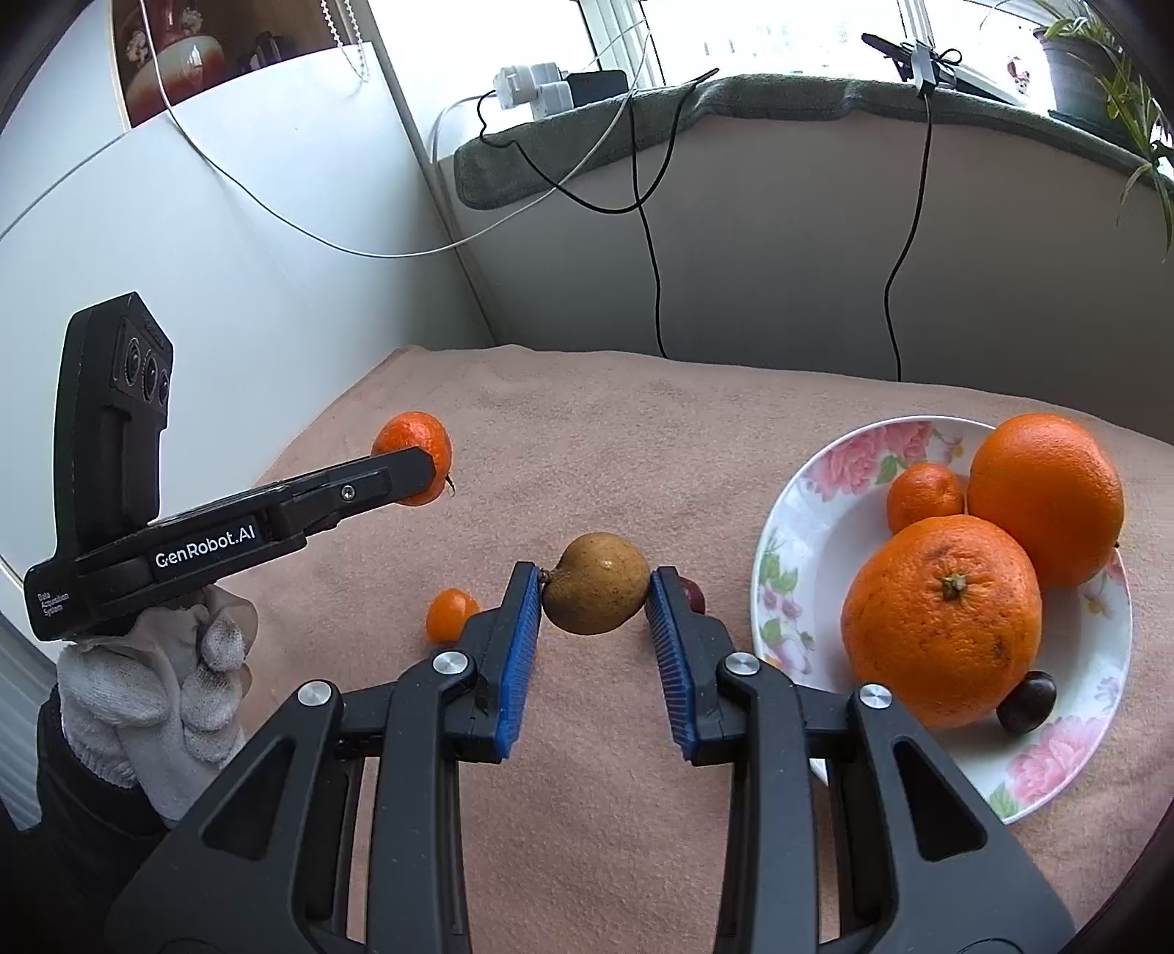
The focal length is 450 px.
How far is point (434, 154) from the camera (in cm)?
42.8
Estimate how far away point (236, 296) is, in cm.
30.1
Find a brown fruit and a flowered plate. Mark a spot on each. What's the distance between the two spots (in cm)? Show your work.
Brown fruit: at (596, 588), depth ≈ 12.0 cm
Flowered plate: at (825, 525), depth ≈ 16.6 cm
Gap in the image plane ≈ 9.5 cm
Depth gap = 16.6 - 12.0 = 4.6 cm
Straight-line distance = sqrt(gap in the image plane^2 + depth gap^2) = sqrt(9.5^2 + 4.6^2) = 10.6 cm
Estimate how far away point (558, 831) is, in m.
0.12
